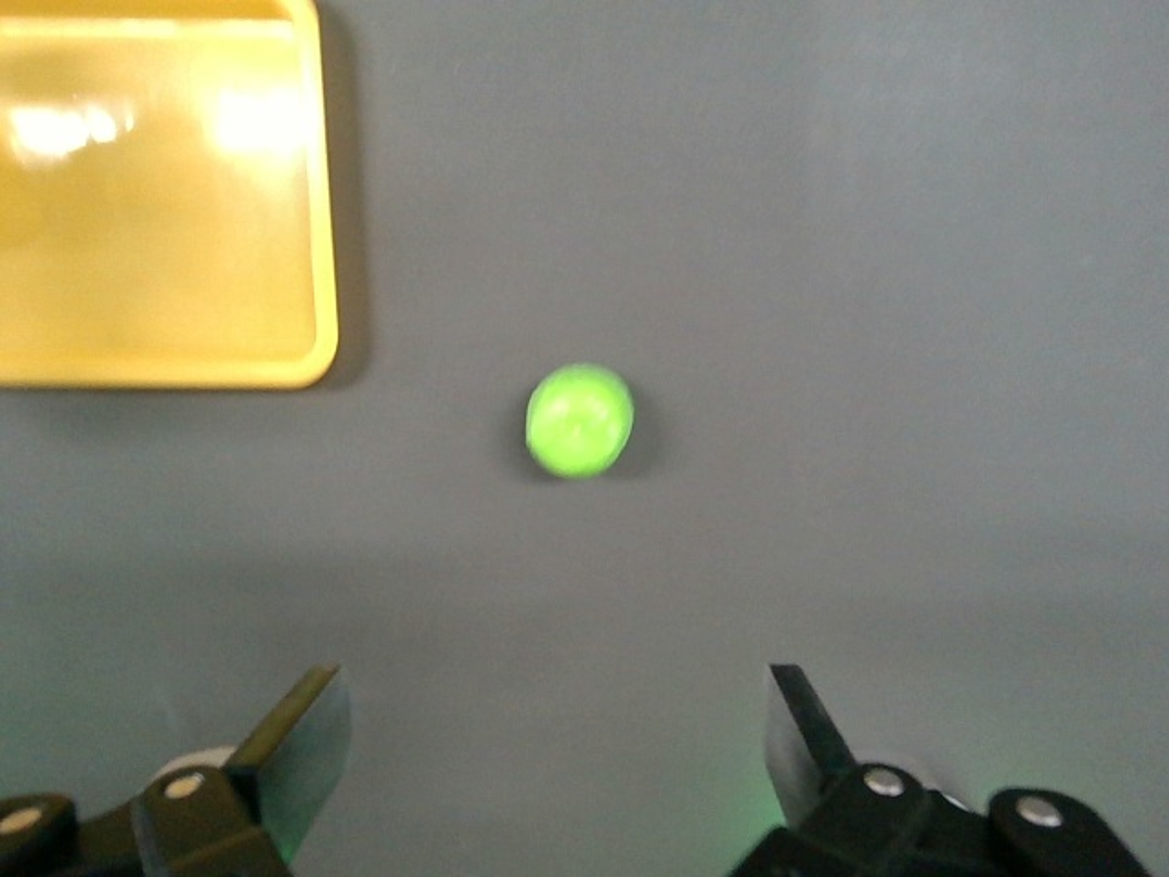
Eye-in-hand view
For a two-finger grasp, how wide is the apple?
7.2cm
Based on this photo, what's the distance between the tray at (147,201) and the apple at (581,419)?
34.7cm
